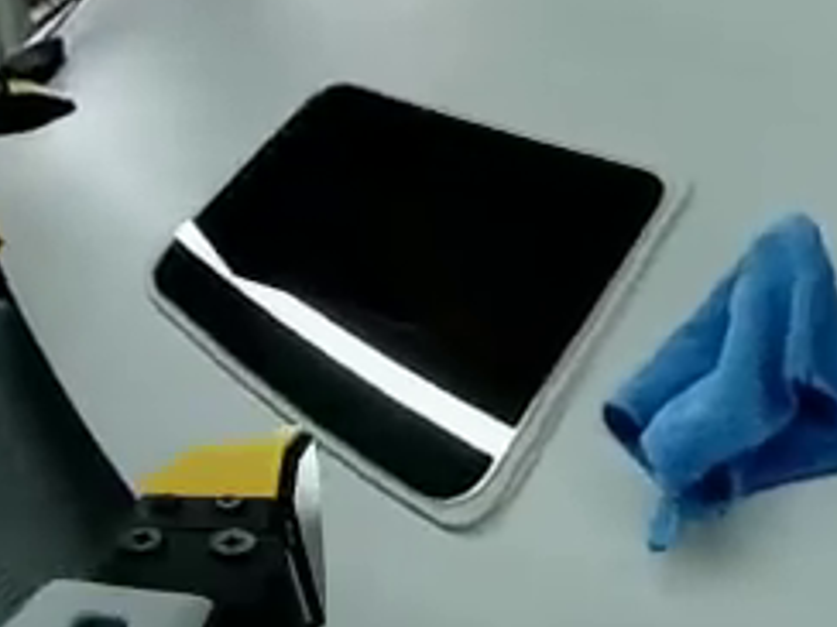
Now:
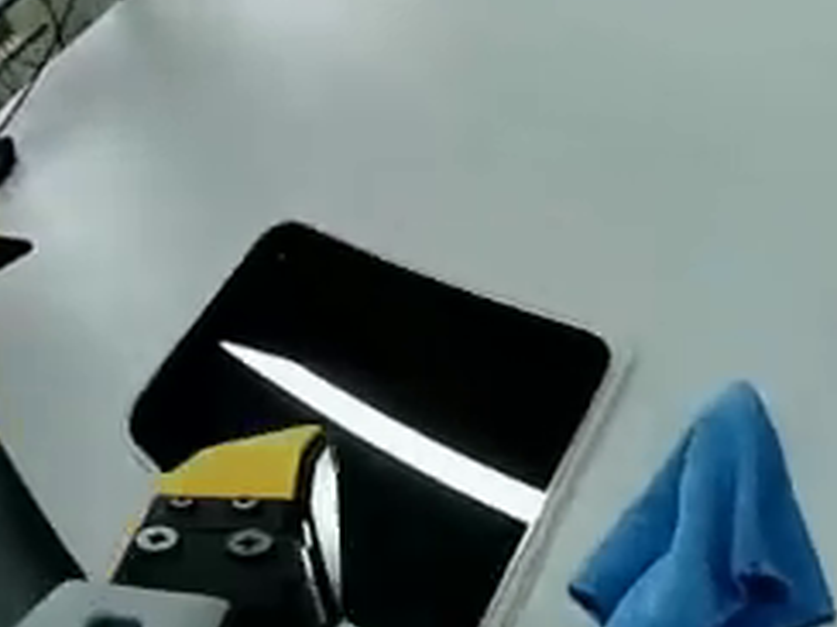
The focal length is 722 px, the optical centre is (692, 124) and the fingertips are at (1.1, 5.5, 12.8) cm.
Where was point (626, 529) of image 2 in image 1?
[670, 351]
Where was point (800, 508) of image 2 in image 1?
out of view
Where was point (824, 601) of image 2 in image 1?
out of view
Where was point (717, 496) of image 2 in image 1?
[771, 310]
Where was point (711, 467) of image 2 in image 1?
[766, 282]
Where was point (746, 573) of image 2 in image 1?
[798, 381]
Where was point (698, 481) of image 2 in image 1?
[752, 292]
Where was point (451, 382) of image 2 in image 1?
[494, 223]
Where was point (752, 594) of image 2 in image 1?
[803, 407]
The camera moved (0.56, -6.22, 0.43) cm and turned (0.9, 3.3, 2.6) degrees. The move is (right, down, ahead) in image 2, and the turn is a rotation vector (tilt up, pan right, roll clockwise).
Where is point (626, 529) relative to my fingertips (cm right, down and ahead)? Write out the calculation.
Match in image 1: (670, 351)
Lens distortion: too large to triangulate
Estimated depth ≈ 22.3 cm
Right of the camera ≈ -2.3 cm
Down from the camera ≈ 14.2 cm
From the fingertips = (right, down, depth) - fingertips = (-2.3, 14.2, 22.3) - (1.1, 5.5, 12.8) = (-3.4, 8.7, 9.5) cm
Between the fingers? no
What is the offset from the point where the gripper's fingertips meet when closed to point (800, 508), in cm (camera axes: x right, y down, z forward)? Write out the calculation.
Match in image 1: out of view, so can't triangulate
Estimated depth ≈ 23.0 cm
Right of the camera ≈ 3.9 cm
Down from the camera ≈ 13.8 cm
From the fingertips = (right, down, depth) - fingertips = (3.9, 13.8, 23.0) - (1.1, 5.5, 12.8) = (2.8, 8.3, 10.2) cm
Between the fingers? no
